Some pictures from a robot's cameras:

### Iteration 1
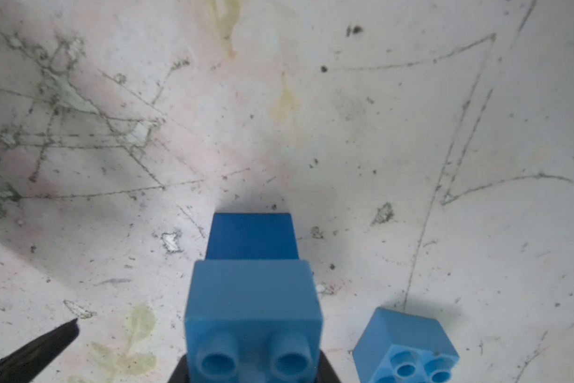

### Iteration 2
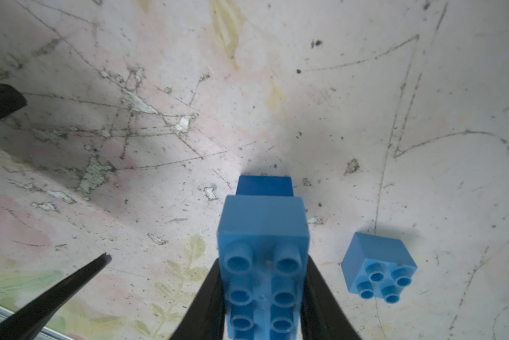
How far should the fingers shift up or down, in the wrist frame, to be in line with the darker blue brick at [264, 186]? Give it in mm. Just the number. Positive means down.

-17

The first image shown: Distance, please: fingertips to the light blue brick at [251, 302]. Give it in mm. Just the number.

35

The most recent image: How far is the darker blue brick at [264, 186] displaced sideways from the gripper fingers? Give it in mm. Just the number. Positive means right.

2

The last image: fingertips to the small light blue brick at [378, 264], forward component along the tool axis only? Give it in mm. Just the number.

23

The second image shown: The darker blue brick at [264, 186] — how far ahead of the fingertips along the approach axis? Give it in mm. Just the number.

36

